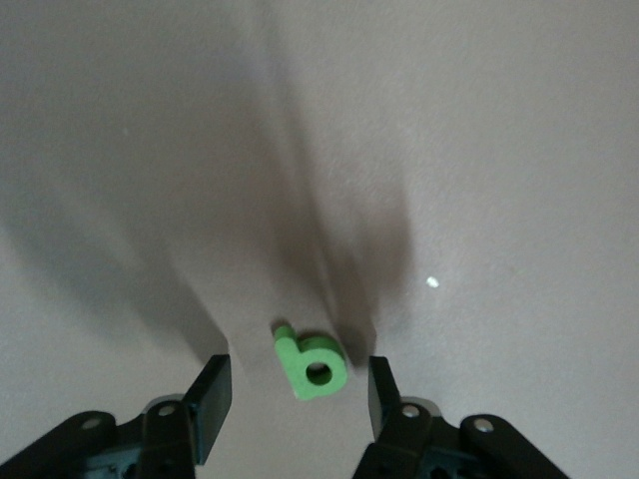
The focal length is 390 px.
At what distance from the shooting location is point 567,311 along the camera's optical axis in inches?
6.13

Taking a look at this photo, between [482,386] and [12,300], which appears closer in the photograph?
[12,300]

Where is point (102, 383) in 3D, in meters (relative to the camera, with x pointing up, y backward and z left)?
(-0.058, -0.158, 0.091)

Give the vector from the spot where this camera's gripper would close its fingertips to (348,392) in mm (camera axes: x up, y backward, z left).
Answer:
(-2, -2, -22)

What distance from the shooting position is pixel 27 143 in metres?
0.123

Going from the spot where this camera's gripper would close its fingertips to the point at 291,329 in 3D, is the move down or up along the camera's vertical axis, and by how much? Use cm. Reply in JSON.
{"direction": "up", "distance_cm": 2.8}

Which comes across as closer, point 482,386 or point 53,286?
point 53,286

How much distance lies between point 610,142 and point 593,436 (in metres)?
0.139

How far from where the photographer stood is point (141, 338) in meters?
0.152

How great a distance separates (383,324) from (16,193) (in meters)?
0.139

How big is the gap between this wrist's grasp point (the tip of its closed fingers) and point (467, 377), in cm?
7.3

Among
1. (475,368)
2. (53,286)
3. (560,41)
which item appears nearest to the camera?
(560,41)

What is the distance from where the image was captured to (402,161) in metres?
0.131

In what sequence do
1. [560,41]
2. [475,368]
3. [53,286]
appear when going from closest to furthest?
[560,41]
[53,286]
[475,368]

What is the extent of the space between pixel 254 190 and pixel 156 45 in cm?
5.2

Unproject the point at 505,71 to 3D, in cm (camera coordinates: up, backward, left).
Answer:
(5.5, -12.2, -5.8)

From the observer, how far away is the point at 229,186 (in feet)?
0.431

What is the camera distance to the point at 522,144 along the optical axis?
13.0 centimetres

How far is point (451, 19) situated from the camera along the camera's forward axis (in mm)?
116

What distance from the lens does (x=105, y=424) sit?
0.347 feet

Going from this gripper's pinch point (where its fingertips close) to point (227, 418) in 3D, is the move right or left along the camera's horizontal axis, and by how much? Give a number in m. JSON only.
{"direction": "left", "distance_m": 0.031}

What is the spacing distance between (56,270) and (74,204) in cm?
2.8

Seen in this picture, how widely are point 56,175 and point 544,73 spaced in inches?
6.40

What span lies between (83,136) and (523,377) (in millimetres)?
194

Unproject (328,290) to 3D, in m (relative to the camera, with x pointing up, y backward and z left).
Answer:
(-0.018, -0.148, -0.002)

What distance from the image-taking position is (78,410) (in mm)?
163

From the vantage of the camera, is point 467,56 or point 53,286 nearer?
point 467,56
